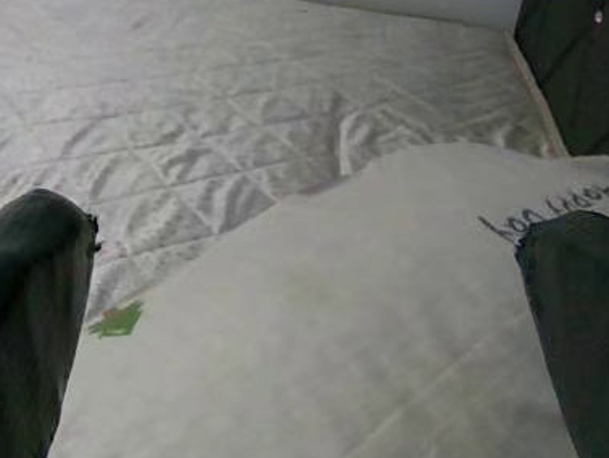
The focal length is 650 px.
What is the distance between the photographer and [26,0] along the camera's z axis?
3.801 feet

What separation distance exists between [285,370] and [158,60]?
0.791m

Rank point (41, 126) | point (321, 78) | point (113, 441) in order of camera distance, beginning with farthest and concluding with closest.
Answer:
1. point (321, 78)
2. point (41, 126)
3. point (113, 441)

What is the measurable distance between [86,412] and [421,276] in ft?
0.670

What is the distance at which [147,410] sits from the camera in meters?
0.328

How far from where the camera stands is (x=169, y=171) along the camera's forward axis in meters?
0.762

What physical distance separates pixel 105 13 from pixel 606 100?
2.727ft

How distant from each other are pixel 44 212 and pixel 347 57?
1.098 metres

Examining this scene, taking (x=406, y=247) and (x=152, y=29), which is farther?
(x=152, y=29)

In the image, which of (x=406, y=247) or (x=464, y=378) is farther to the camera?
(x=406, y=247)

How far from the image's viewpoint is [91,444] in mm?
320

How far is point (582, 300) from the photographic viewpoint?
89 mm

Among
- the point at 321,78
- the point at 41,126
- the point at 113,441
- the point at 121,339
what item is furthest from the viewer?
the point at 321,78

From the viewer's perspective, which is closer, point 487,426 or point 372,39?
point 487,426

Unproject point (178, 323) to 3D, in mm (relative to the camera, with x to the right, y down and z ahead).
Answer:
(-73, 54, 377)

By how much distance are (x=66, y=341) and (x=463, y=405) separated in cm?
28.2

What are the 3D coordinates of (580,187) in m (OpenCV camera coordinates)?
(0.218, -0.033, 0.539)

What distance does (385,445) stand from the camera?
0.312 m

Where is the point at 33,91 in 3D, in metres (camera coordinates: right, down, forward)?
(-0.375, -0.190, 0.877)

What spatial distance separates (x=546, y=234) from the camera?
0.100m

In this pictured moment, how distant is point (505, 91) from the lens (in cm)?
110.0

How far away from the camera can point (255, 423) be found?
317mm

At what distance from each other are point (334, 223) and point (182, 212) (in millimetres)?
287
